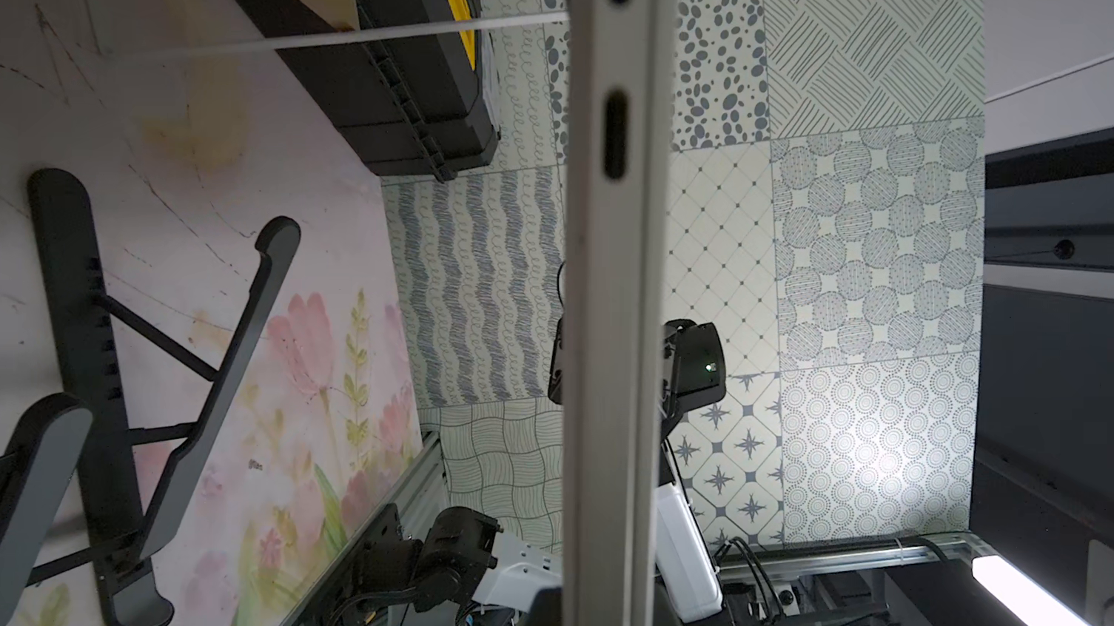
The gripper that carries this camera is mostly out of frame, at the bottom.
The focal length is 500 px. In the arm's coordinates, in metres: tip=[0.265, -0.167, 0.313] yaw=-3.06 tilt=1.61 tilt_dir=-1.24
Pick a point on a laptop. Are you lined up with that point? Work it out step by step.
Laptop: pixel (699, 365)
Spot straight below the gripper: left of the image
Gap right in the image ≈ 0.078 m
Gap up in the image ≈ 0.377 m
Image right, in the arm's axes = (cos(yaw), sin(yaw)) = (cos(-3.06), sin(-3.06)) = (-0.997, -0.082)
Image up, in the arm's axes = (-sin(yaw), cos(yaw)) = (0.082, -0.997)
Move = gap right × image right + gap up × image up = 0.078 × (-0.997, -0.082) + 0.377 × (0.082, -0.997) = (-0.047, -0.382) m
Goal = tip + move = (0.265, -0.167) + (-0.047, -0.382) = (0.218, -0.549) m
Distance to move = √((-0.047)² + (-0.382)²) = 0.385 m
Lined up (within 0.02 m)? 0.385 ≥ 0.02, so no
